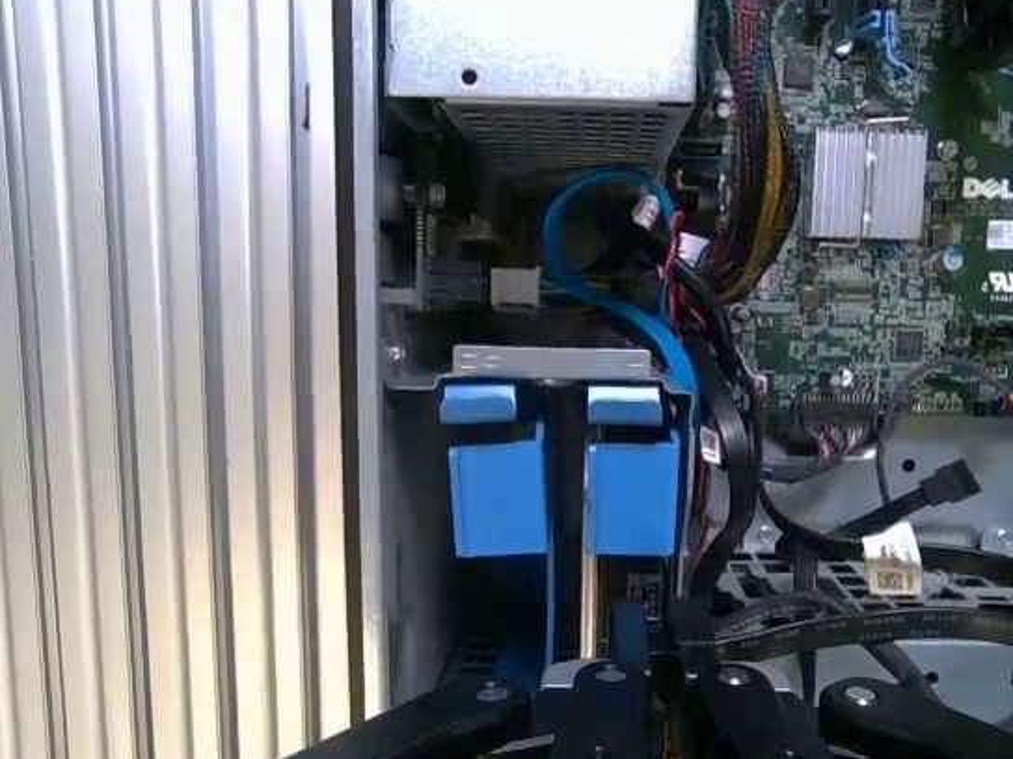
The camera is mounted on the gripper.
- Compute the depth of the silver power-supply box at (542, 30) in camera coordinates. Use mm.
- 146 millimetres
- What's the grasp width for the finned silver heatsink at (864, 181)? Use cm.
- 4.3 centimetres
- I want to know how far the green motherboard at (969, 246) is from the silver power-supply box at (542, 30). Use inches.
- 8.6 inches
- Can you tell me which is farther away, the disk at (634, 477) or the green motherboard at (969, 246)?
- the green motherboard
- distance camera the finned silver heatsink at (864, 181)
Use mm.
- 284 millimetres
